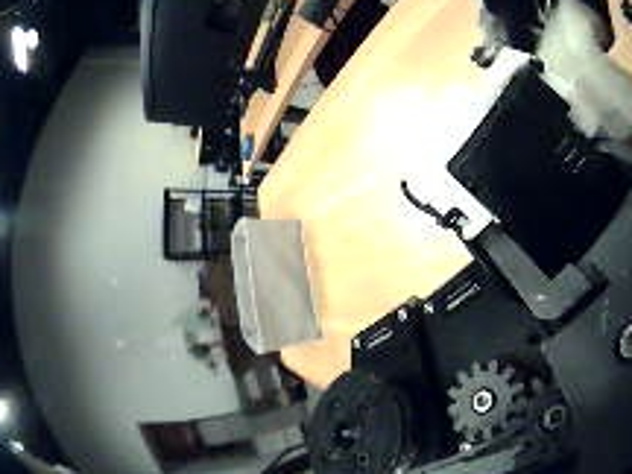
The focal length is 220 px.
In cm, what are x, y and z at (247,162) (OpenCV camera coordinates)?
(-30.7, -31.9, 91.3)

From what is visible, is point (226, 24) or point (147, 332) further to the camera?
point (147, 332)

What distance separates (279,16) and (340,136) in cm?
52.5

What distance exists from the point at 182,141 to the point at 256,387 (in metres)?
3.56

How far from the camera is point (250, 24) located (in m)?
0.43

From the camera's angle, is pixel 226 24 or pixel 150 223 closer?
pixel 226 24

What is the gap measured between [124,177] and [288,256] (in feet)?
10.80

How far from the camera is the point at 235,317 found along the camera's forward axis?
95.00 inches

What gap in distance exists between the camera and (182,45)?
1.494ft

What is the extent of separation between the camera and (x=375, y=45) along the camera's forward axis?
1.021 ft

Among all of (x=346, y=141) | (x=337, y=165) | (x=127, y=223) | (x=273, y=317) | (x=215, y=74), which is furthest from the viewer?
(x=127, y=223)

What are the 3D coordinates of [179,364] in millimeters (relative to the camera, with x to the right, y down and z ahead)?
(-1583, 1571, 2236)

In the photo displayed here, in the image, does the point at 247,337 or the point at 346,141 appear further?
the point at 247,337

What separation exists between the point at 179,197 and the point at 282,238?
2861mm

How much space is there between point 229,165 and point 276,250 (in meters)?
2.92

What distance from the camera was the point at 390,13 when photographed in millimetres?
260

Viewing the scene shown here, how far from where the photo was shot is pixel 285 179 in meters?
0.72

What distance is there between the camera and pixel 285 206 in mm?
729

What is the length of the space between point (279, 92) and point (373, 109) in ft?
1.24

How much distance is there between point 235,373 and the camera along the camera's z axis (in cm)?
236.3

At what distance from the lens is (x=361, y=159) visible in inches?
15.46

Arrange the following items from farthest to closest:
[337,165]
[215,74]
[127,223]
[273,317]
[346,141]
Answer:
[127,223]
[215,74]
[273,317]
[337,165]
[346,141]

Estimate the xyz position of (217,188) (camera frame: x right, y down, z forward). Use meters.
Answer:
(-1.459, -0.669, 3.073)
